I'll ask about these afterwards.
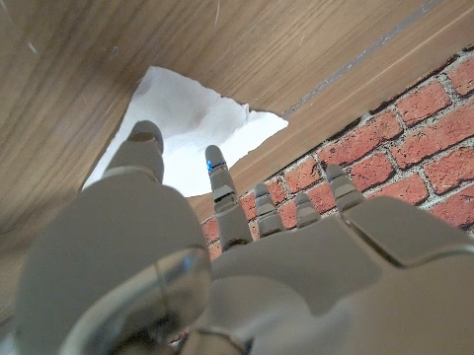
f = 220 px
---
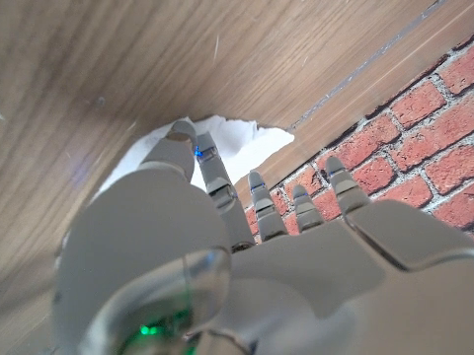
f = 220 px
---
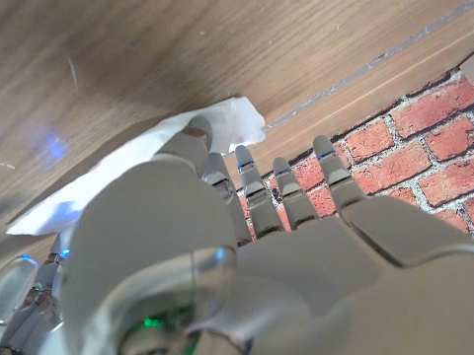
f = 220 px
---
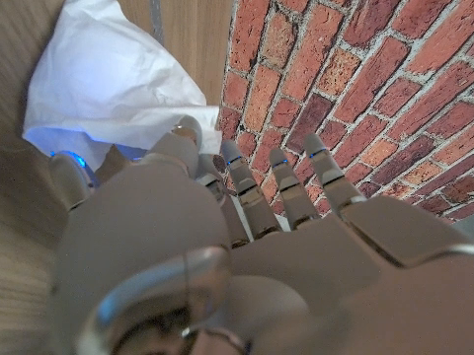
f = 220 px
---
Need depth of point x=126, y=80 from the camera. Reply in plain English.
About 13.3 cm.
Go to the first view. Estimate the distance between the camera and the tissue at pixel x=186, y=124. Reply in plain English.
I'd estimate 21.4 cm.
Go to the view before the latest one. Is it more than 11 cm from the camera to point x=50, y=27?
No.
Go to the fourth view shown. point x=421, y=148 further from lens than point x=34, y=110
Yes.
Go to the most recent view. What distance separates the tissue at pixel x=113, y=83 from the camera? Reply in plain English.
It's about 13.1 cm away.
